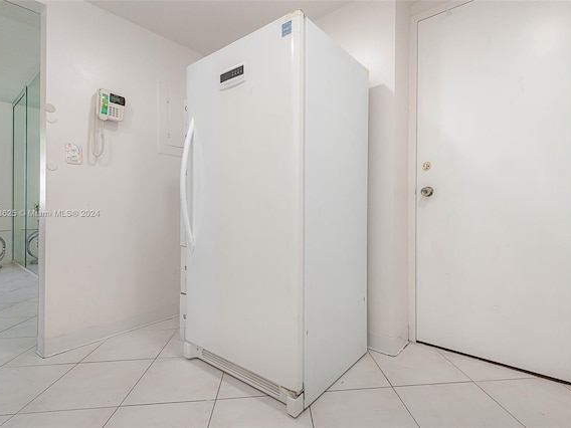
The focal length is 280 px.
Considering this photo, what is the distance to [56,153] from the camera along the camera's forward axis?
5.66 ft

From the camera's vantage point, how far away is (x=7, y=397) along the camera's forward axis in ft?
4.26

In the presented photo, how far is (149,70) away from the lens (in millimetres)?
2188

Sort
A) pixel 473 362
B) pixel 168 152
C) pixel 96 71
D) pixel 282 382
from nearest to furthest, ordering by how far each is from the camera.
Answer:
pixel 282 382 < pixel 473 362 < pixel 96 71 < pixel 168 152

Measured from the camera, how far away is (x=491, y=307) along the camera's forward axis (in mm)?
1537

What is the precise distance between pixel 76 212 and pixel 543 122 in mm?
2698

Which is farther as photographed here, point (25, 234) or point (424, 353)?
point (25, 234)

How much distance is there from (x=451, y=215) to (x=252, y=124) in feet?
4.18

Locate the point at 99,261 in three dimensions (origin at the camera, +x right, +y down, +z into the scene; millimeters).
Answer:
(-1253, 321, 1927)

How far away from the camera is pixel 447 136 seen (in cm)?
166

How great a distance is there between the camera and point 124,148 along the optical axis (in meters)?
2.04

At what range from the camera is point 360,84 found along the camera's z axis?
157cm

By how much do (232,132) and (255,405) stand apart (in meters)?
1.25

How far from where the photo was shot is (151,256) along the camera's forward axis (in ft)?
7.29

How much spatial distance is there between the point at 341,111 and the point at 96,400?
1.76 m

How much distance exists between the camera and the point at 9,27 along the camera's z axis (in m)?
2.38

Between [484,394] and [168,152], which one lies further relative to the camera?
[168,152]

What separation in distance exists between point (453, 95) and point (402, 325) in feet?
4.68

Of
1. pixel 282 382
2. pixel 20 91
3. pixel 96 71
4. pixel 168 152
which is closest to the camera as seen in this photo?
pixel 282 382

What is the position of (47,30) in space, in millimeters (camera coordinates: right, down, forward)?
(-1381, -1068, 1672)

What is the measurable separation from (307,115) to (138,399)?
1454 mm

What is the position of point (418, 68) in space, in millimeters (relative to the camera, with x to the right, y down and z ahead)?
(852, -927, 1769)

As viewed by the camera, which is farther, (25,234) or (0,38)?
(25,234)
